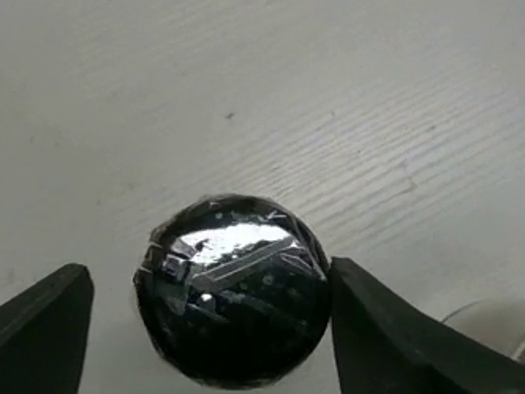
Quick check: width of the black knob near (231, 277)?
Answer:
40 mm
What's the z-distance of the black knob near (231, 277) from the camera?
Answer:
126 mm
